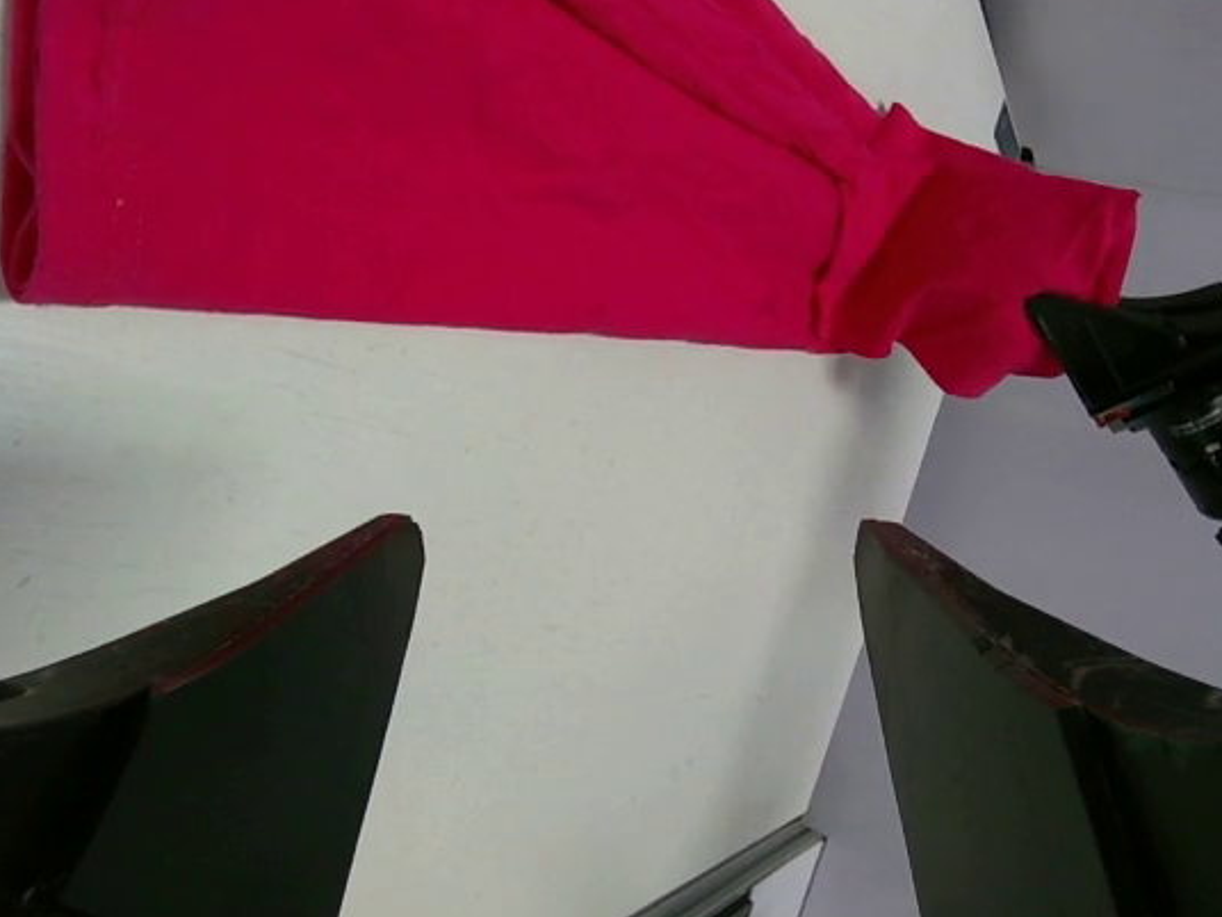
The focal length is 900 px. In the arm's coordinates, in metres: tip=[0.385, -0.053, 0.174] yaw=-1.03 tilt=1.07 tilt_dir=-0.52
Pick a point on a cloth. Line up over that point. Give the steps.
Cloth: at (489, 106)
Spot straight below the gripper: (132, 367)
Gap right in the picture ≈ 0.123 m
Gap up in the picture ≈ 0.053 m
Picture right, in the arm's axes = (cos(yaw), sin(yaw)) = (cos(-1.03), sin(-1.03)) = (0.515, -0.857)
Picture up, in the arm's axes = (-sin(yaw), cos(yaw)) = (0.857, 0.515)
Move = gap right × picture right + gap up × picture up = 0.123 × (0.515, -0.857) + 0.053 × (0.857, 0.515) = (0.109, -0.078) m
Target = tip + move = (0.385, -0.053) + (0.109, -0.078) = (0.494, -0.131) m
Length of the move = √(0.109² + (-0.078)²) = 0.134 m
Lined up before moving (within 0.02 m)? 0.134 ≥ 0.02, so no
